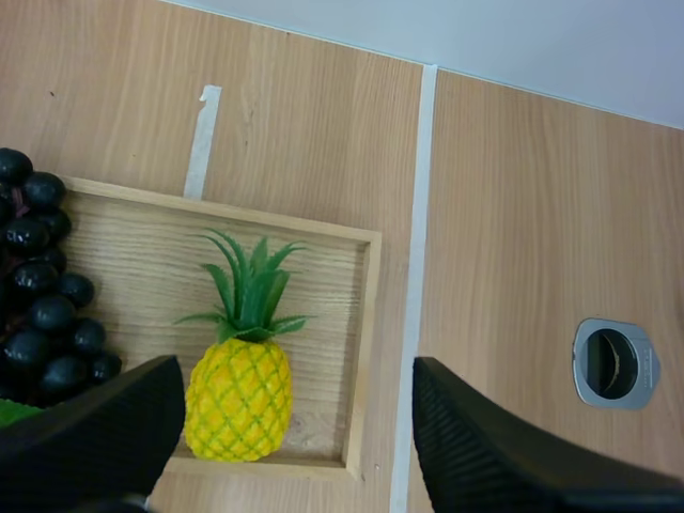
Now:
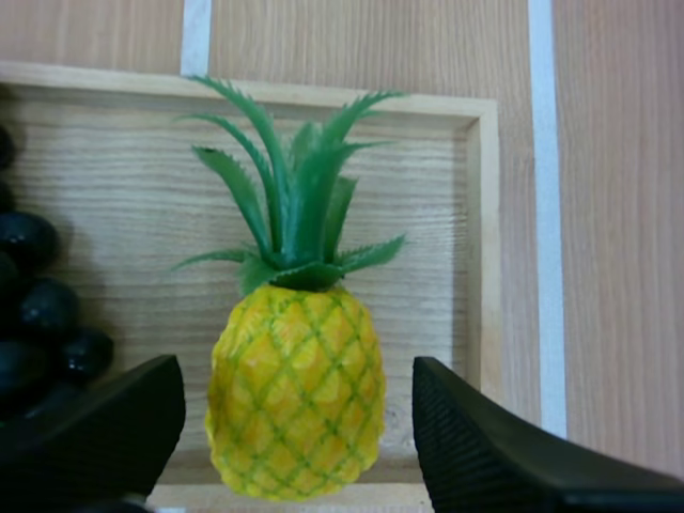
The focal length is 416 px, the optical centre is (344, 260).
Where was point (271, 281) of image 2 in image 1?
[233, 336]
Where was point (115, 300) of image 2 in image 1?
[124, 334]
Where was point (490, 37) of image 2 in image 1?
[388, 184]
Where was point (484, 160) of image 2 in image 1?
[370, 268]
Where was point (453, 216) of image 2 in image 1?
[351, 299]
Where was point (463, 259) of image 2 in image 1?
[354, 326]
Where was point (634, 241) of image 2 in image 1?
[466, 323]
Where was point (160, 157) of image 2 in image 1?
[166, 243]
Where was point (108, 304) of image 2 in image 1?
[119, 335]
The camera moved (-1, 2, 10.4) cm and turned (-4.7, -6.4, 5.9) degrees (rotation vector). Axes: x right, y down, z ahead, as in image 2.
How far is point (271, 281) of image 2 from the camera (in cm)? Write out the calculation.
Match in image 1: (233, 336)
Lens distortion: small
Without the rotation = (233, 336) rotated by (4.7, 6.4, -5.9) degrees = (289, 308)
Parallax in y = 308 - 281 = 27 px
Pixels from centre = 308 - 260 = 48 px
Depth = (focal length * move down - pixels from centre * move ahead) / parallax = (416 * 2 - 48 * 10.4) / 27 = (832 - 499.2) / 27 = 332.8 / 27 = 12.3 cm
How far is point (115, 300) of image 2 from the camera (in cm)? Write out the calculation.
Match in image 1: (124, 334)
Lens distortion: small
Without the rotation = (124, 334) rotated by (4.7, 6.4, -5.9) degrees = (189, 315)
Parallax in x = 189 - 115 = 74 px
Pixels from centre = 189 - 344 = -155 px
Depth = (focal length * move right - pixels from centre * move ahead) / parallax = (416 * (-1) - (-155) * 10.4) / 74 = (-416 - (-1612)) / 74 = 1196 / 74 = 16.2 cm
